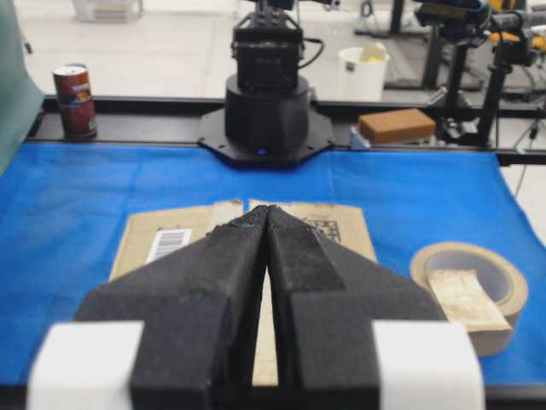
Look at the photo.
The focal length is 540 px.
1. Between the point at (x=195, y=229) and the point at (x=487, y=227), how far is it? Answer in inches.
14.7
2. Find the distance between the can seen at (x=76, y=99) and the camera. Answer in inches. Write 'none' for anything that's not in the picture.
32.1
